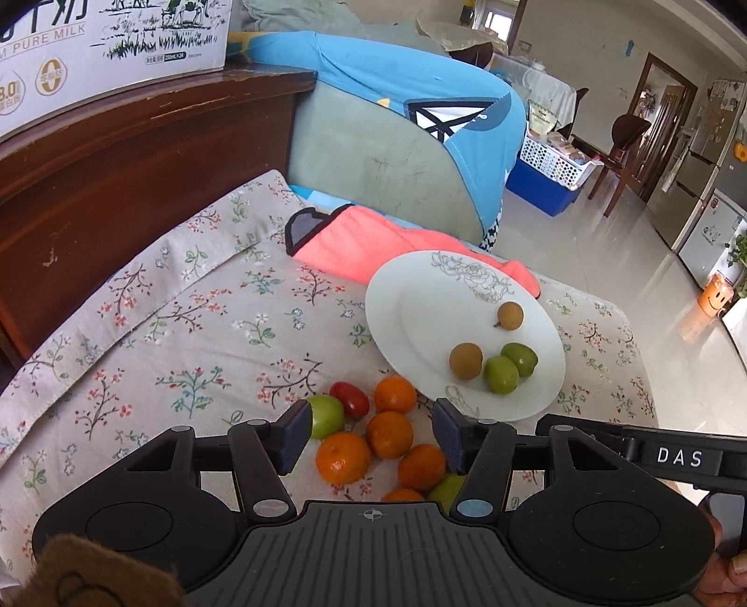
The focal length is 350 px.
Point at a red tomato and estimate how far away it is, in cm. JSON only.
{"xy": [349, 399], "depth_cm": 23.4}
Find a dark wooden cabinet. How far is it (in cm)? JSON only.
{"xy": [140, 154], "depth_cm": 22.3}
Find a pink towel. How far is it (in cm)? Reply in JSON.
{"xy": [374, 238], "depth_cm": 37.2}
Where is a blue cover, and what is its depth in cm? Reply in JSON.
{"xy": [420, 117], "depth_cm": 39.4}
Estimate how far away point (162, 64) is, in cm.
22.4
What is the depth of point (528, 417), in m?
0.257
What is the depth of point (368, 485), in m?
0.209
